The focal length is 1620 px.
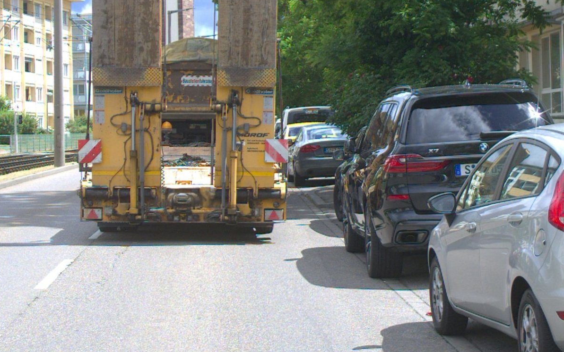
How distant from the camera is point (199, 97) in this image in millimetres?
30427

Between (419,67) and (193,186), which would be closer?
(193,186)

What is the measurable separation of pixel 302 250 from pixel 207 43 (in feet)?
40.3

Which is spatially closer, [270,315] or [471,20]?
[270,315]

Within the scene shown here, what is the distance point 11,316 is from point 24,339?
122 centimetres

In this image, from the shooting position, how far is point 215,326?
39.5 feet

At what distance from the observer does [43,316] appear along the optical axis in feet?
40.8

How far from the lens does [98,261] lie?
1729 centimetres

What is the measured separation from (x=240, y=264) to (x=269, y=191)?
7.58ft

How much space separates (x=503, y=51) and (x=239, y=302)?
1587 cm

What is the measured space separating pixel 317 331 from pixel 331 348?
83 cm

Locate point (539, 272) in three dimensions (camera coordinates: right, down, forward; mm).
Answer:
(1397, 522, 8883)

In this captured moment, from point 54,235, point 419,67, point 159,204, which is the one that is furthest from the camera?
point 419,67

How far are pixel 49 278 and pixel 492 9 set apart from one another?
15904 millimetres

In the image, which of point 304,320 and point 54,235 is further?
point 54,235

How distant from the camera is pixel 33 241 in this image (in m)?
20.0

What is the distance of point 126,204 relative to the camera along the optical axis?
64.2 ft

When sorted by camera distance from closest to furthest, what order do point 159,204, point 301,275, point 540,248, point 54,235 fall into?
point 540,248, point 301,275, point 159,204, point 54,235

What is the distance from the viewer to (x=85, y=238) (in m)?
20.1

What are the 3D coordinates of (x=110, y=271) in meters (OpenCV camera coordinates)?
(-1.70, 0.94, 16.06)

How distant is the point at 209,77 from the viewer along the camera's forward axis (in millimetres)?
30391

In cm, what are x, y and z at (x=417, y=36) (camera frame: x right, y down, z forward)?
(246, -252, 2946)

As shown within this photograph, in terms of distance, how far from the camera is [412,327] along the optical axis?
39.4ft
